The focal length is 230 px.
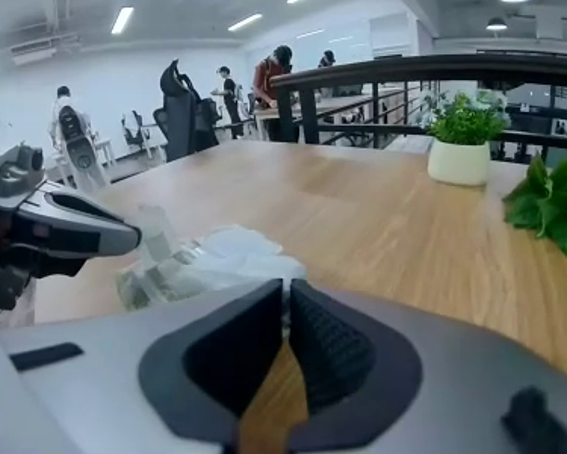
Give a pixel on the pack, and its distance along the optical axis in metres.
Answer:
(162,268), 0.193 metres

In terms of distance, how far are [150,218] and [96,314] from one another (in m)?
0.161

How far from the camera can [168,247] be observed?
20.4 centimetres

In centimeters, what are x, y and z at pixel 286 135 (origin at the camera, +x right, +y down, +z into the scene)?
(1.5, -45.0, 106.6)

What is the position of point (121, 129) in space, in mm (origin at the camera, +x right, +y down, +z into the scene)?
(-3922, -2128, 4453)

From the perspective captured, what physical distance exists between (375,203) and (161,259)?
324 millimetres

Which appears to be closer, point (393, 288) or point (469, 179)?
point (393, 288)

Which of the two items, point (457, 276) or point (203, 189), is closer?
point (457, 276)

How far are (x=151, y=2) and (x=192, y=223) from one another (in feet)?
18.467

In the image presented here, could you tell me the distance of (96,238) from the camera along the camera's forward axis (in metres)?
0.156

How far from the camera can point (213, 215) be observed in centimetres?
42.3

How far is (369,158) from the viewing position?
551 millimetres

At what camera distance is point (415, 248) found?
0.270m

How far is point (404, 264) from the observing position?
0.839 feet

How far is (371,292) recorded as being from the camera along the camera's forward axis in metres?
0.235

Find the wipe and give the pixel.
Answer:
(236,253)

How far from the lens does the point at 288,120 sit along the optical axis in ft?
3.346

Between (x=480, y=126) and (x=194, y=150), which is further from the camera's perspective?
(x=194, y=150)

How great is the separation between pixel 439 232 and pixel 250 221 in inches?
11.35
